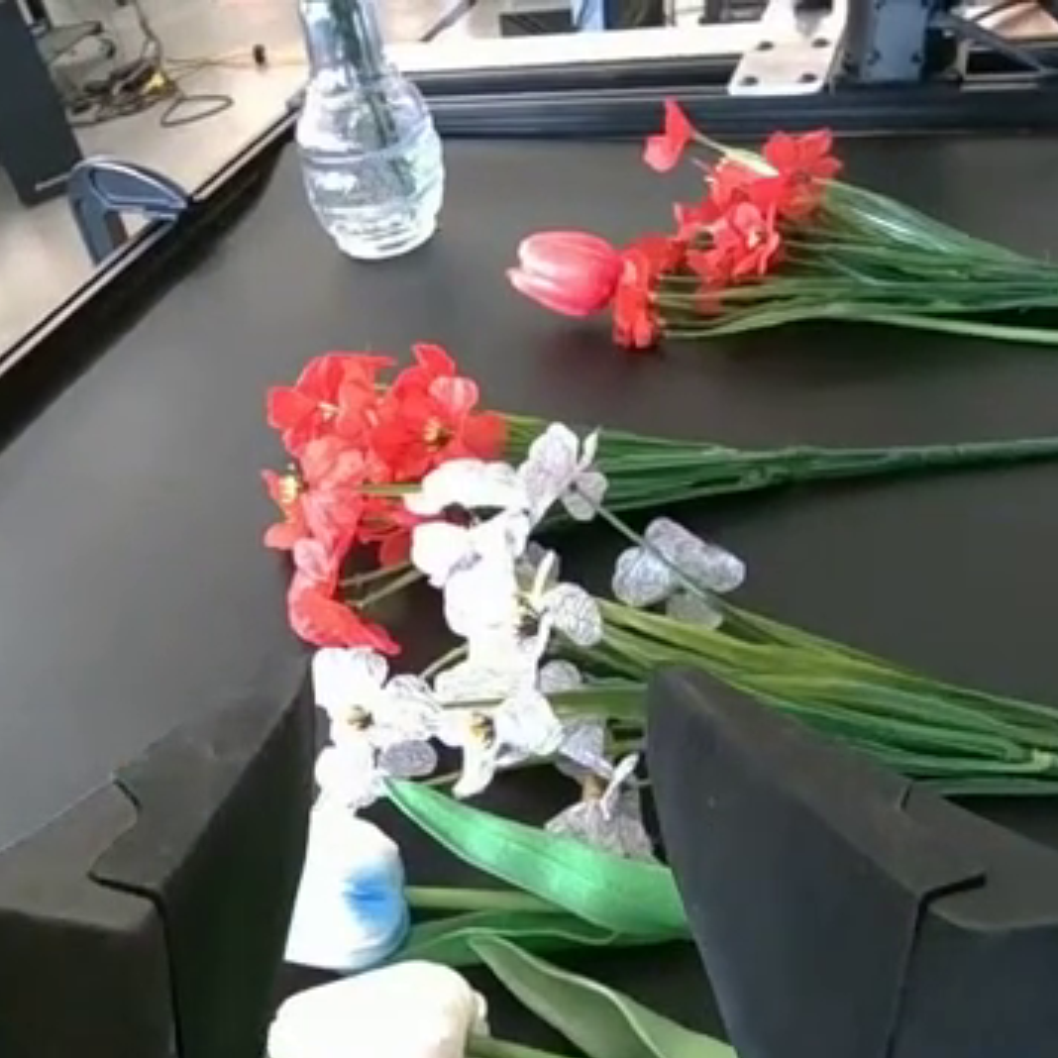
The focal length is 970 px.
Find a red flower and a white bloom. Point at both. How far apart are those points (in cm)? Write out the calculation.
Red flower: at (566, 268), depth ≈ 40.7 cm
White bloom: at (393, 1020), depth ≈ 19.3 cm
Difference in the image plane ≈ 22.3 cm
Depth difference = 40.7 - 19.3 = 21.4 cm
Distance = sqrt(difference in the image plane^2 + depth difference^2) = sqrt(22.3^2 + 21.4^2) = 30.9 cm
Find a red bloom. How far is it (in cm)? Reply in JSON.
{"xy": [322, 405], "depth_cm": 36.9}
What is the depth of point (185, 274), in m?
0.541
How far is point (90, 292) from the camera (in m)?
0.520
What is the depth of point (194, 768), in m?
0.076
